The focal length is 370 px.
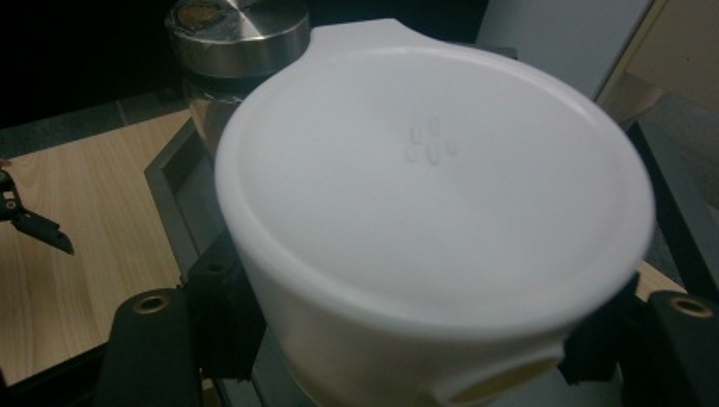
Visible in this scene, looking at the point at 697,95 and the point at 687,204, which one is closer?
the point at 687,204

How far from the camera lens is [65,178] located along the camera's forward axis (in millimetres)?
401

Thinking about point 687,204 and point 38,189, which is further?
point 38,189

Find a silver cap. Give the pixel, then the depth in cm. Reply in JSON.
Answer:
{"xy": [236, 29], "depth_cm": 13.2}

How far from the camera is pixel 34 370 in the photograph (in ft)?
0.886

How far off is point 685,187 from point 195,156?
252mm

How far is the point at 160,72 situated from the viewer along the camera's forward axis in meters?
1.510

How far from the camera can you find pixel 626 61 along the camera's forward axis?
120.4 cm

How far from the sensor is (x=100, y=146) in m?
0.439

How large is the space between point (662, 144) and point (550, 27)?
1.450 m

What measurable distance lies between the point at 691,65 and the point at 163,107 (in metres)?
1.851

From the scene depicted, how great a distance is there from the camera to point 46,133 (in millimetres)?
1357

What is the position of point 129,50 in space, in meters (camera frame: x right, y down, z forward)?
(-0.873, -0.584, 1.394)

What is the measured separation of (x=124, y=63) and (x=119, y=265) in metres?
1.417

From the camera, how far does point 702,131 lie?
158.9cm

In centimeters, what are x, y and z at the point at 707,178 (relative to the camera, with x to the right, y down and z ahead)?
(132.3, -9.2, 138.9)

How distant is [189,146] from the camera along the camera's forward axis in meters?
0.223

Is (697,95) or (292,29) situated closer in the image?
(292,29)
